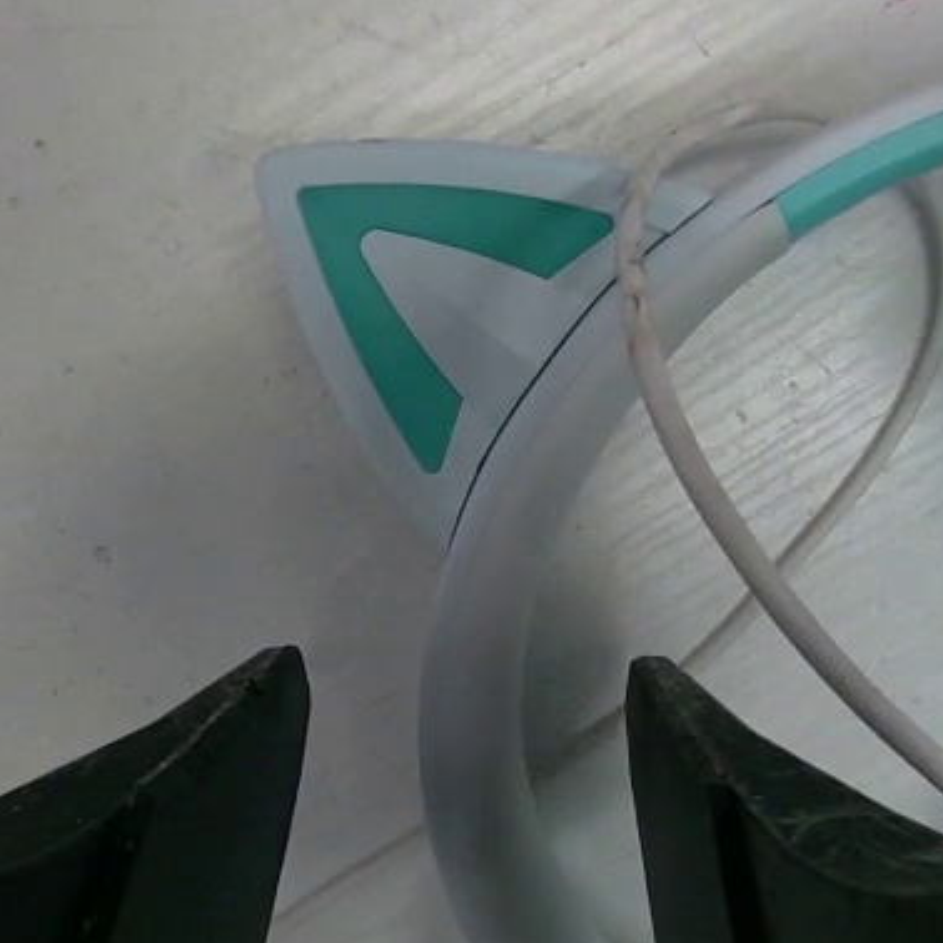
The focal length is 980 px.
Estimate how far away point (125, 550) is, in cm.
15.1
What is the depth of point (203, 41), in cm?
13.0
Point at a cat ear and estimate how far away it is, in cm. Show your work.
Location: (442, 263)
Endpoints: (406, 508), (445, 144)
Size in pixels = √((445 − 406)² + (508 − 144)²) = 366 px
Physical size ≈ 5.2 cm
Depth = focal length × physical size / size in pixels = 980 × 5.2 / 366 = 13.9 cm
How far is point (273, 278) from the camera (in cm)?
14.0
